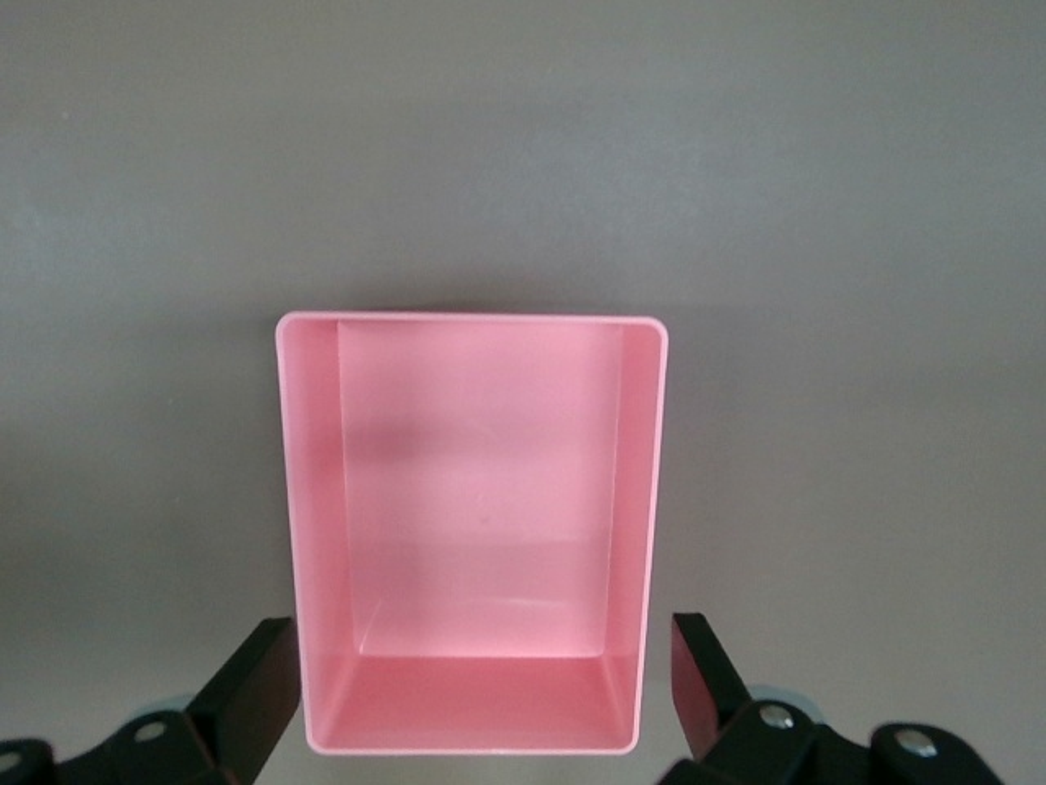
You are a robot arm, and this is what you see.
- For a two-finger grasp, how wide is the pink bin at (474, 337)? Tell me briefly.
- It's about 9.6 inches across.
